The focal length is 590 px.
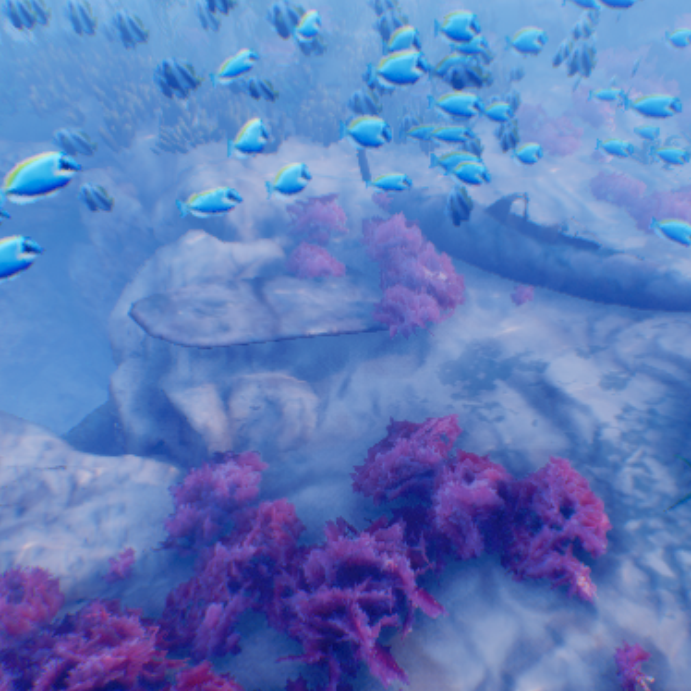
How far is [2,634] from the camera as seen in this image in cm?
591

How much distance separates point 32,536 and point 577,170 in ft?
45.7

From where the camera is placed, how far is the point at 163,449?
9.62 m

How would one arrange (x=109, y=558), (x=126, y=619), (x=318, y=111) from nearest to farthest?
(x=126, y=619) → (x=109, y=558) → (x=318, y=111)

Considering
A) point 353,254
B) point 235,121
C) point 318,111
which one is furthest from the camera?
point 318,111

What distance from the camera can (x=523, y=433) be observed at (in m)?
7.07

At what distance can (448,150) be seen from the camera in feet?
51.6

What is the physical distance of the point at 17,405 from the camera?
1716 centimetres

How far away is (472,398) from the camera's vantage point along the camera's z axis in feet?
26.3

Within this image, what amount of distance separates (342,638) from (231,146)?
5.42 meters

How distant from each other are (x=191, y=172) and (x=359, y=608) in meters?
10.8

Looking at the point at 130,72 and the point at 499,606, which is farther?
the point at 130,72

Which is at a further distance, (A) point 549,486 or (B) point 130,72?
(B) point 130,72

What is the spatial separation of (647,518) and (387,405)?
3950mm

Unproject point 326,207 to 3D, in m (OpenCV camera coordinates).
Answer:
(-0.33, -2.72, 12.25)

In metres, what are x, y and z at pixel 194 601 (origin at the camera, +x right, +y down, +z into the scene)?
(-1.52, 2.63, 5.98)

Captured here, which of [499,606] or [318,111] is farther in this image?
[318,111]

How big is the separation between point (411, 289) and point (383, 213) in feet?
11.6

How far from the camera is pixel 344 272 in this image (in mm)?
11227

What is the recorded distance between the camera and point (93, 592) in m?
6.92

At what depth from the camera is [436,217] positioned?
39.4ft

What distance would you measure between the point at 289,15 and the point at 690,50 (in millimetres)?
13299

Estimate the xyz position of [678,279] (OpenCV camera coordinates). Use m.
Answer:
(5.15, -0.99, 8.82)
